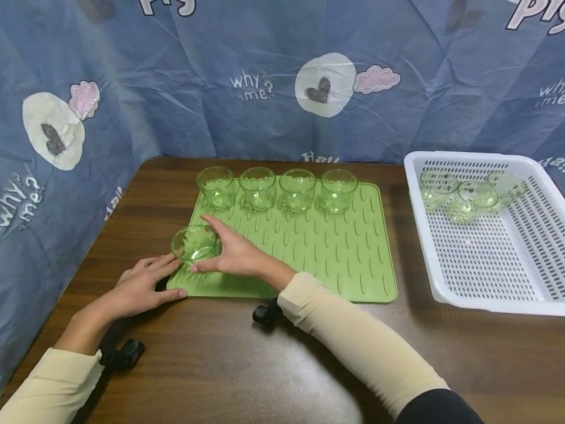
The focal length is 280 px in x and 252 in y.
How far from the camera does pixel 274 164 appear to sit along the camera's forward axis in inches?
28.16

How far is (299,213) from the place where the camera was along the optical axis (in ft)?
1.977

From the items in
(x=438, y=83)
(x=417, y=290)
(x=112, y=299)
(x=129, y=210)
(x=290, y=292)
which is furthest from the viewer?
(x=129, y=210)

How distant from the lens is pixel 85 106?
527mm

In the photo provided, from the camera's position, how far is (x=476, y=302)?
1.235ft

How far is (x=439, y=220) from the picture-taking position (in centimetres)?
54.4

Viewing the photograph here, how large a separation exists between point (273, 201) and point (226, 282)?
0.212m

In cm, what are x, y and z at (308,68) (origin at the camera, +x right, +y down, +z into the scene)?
(4.6, -27.8, 49.3)

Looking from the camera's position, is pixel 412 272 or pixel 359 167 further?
pixel 359 167

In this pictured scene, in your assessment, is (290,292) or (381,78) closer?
(290,292)

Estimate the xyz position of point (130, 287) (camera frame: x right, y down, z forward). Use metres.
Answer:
(-0.225, 0.124, 0.439)

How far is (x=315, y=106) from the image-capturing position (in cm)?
55.7

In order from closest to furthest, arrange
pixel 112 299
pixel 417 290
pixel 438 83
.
1. pixel 112 299
2. pixel 417 290
3. pixel 438 83

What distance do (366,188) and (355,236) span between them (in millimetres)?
142

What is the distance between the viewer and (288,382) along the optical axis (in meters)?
0.411

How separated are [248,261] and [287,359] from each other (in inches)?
7.00

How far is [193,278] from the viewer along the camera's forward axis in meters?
0.519

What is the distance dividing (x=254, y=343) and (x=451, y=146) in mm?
626

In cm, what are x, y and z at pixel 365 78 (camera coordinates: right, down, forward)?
(16.2, -28.7, 54.0)

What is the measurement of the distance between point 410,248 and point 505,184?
26.2cm

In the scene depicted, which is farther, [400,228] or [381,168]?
[381,168]

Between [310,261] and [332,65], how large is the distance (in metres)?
0.391

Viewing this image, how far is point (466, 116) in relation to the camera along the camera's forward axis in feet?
1.860
